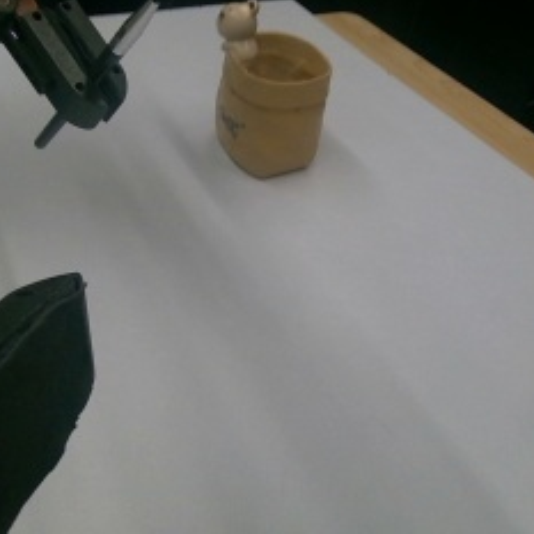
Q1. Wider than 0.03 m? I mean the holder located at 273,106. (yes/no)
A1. yes

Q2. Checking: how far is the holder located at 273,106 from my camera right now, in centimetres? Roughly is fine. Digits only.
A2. 32

